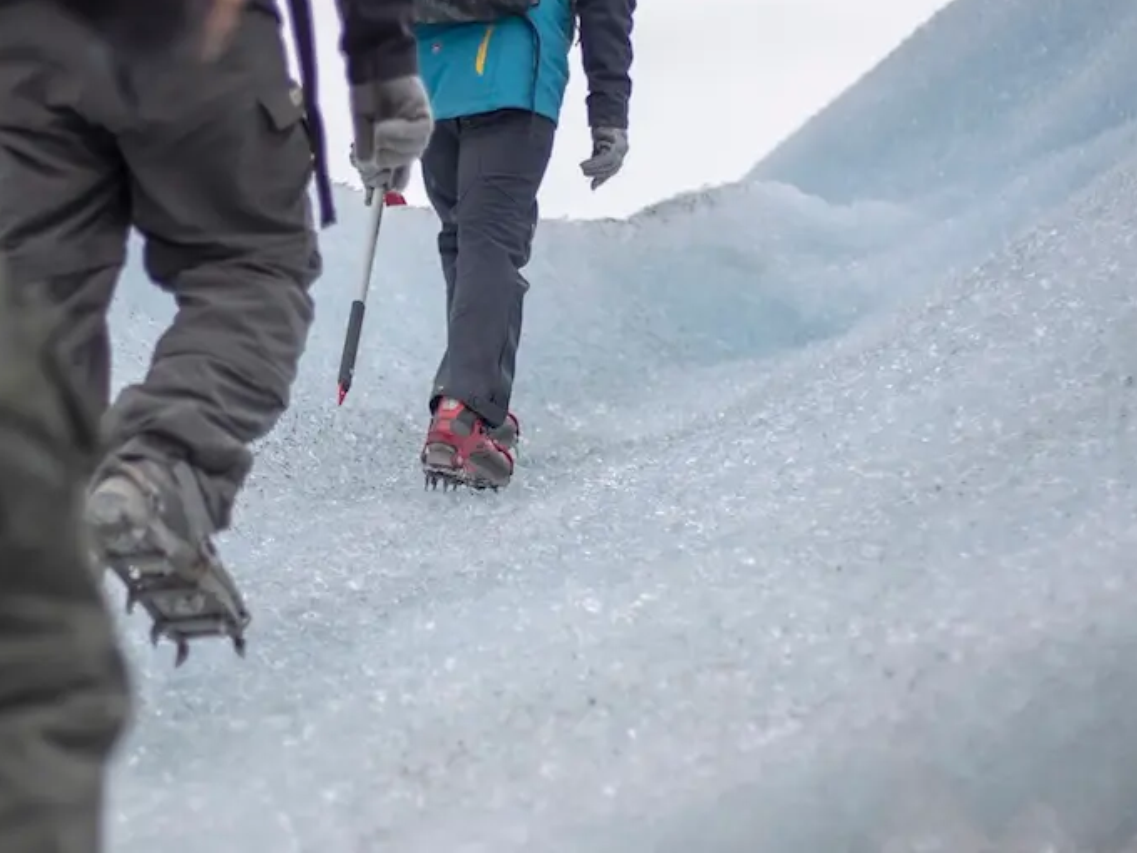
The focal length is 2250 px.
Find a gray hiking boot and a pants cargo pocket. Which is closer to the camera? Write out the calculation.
Gray hiking boot: pixel (166, 552), depth ≈ 329.0 cm
Pants cargo pocket: pixel (4, 427), depth ≈ 199.7 cm
Compare the depths: 199.7 < 329.0
Closer to the camera: pants cargo pocket
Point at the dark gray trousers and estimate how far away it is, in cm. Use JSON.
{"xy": [164, 189], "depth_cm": 343.6}
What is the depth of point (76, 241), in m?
3.519
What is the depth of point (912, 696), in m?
3.063
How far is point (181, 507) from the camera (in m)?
3.326
